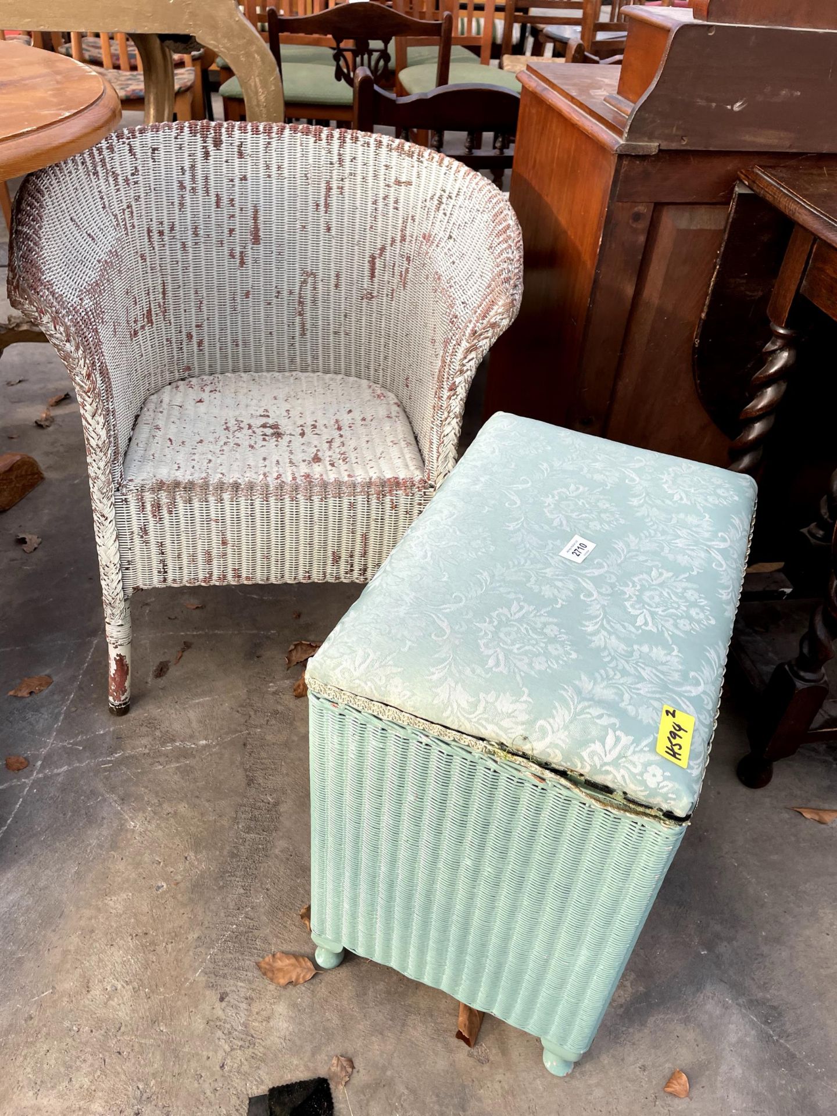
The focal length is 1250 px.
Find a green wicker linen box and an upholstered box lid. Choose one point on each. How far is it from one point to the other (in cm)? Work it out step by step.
Green wicker linen box: at (526, 722), depth ~ 132.9 cm
Upholstered box lid: at (559, 608), depth ~ 141.9 cm
Gap in the image plane ~ 12.6 cm
Depth gap = 141.9 - 132.9 = 9.0 cm
Total distance = sqrt(gap in the image plane**2 + depth gap**2) = sqrt(12.6**2 + 9.0**2) = 15.5 cm
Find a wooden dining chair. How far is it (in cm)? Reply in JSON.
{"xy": [444, 120], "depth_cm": 244.0}
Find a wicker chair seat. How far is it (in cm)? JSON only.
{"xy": [261, 476], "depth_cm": 183.6}
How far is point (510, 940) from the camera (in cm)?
147.4
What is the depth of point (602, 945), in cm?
141.5
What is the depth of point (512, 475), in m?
1.606
